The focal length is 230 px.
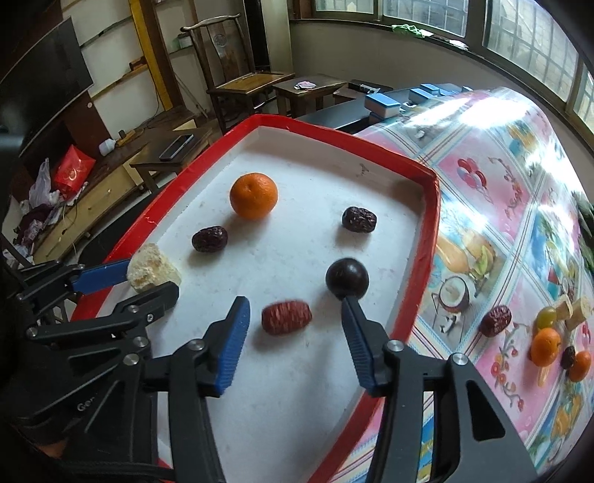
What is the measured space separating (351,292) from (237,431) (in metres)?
0.11

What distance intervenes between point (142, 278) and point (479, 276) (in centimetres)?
26.1

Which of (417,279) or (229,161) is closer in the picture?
(417,279)

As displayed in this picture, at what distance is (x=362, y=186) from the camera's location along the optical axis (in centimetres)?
19.6

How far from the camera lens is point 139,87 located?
1091mm

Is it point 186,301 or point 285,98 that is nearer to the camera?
point 186,301

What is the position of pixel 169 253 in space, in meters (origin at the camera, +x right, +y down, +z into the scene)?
(-0.103, 0.007, 0.169)

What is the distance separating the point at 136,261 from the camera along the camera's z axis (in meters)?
0.13

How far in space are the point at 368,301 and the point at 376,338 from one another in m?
0.06

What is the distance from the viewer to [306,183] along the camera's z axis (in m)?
0.20

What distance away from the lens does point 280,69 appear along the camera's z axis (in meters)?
1.34

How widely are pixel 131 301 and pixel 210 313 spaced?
0.06 metres

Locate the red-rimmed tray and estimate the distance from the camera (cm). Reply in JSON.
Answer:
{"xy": [426, 237], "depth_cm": 14.9}

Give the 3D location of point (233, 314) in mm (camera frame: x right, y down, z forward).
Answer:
(-28, 32, 102)

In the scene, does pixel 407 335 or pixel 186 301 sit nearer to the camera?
pixel 407 335

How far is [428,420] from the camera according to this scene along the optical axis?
3.88 inches

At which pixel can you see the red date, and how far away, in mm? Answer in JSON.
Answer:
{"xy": [286, 317], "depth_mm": 125}

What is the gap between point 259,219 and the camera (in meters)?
0.18

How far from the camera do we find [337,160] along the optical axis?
0.21 meters
